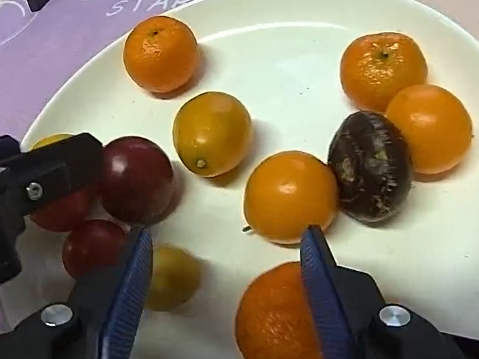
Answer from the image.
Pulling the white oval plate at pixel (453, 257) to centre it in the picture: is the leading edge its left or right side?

left

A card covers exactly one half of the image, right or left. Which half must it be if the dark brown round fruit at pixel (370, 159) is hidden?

right

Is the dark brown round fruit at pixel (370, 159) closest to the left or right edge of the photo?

right

